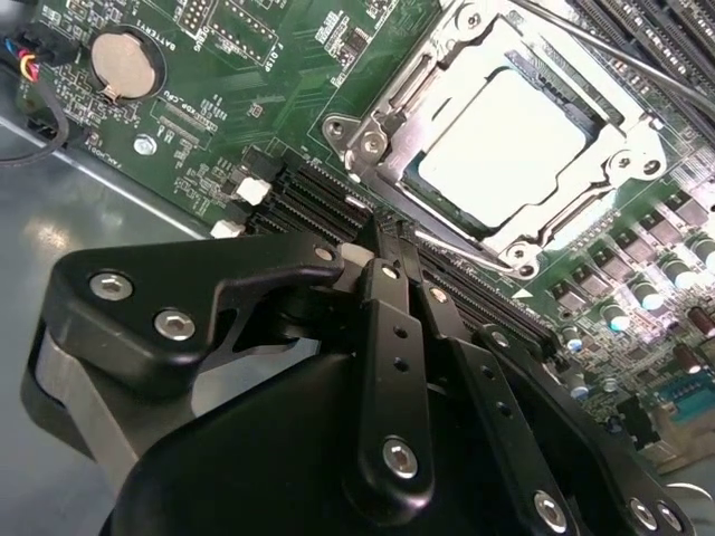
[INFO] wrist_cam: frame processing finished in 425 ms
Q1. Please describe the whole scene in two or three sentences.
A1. A black robotic hand with several jointed fingers reaches over a green circuit board, with its fingertips brought together near a row of long black slots. Beyond the hand is a bright square chip held in a metal frame, and a round battery sits in the upper left. A smooth grey surface shows along the left side.

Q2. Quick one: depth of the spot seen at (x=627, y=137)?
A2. Approx. 14.3 cm

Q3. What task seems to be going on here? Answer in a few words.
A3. Computer hardware assembly or repair

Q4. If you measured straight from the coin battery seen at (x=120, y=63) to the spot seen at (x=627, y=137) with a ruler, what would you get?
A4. Approx. 16.4 cm

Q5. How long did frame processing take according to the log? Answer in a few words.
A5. 425 ms

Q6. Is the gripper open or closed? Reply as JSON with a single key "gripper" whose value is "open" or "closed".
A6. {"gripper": "closed"}

